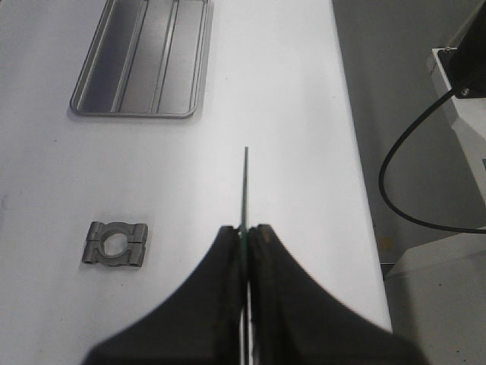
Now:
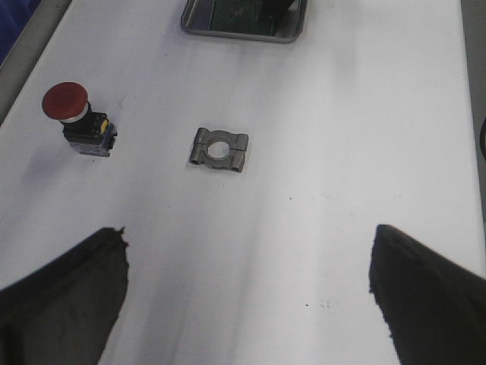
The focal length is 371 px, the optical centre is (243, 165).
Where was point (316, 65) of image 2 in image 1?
[214, 138]
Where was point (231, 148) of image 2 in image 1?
[129, 241]
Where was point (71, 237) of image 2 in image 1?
out of view
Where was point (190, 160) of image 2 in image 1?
[84, 261]
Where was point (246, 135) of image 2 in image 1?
[144, 225]
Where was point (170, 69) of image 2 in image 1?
[60, 157]
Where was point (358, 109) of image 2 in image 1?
[257, 181]
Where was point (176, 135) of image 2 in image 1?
[68, 232]
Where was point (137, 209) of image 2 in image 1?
[23, 328]
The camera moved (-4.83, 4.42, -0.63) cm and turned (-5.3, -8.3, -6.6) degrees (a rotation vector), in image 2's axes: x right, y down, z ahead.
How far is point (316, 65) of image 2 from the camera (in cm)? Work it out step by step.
In image 1: (214, 138)
Lens distortion: small
Without the rotation = (214, 138) rotated by (5.3, 8.3, 6.6) degrees = (273, 103)
Disparity in x = 273 − 316 = -43 px
Pixels from centre = 273 − 243 = 30 px
Depth = (focal length × move right − pixels from centre × move ahead) / disparity = (371 × (-4.83) − 30 × (-0.63)) / (-43) = (-1791.93 − (-18.9)) / (-43) = -1773.03 / (-43) = 41.2 cm
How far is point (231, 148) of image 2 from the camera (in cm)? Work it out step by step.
In image 1: (129, 241)
Lens distortion: small
Without the rotation = (129, 241) rotated by (5.3, 8.3, 6.6) degrees = (181, 194)
Disparity in x = 181 − 231 = -50 px
Pixels from centre = 181 − 243 = -62 px
Depth = (focal length × move right − pixels from centre × move ahead) / disparity = (371 × (-4.83) − (-62) × (-0.63)) / (-50) = (-1791.93 − 39.06) / (-50) = -1830.99 / (-50) = 36.6 cm
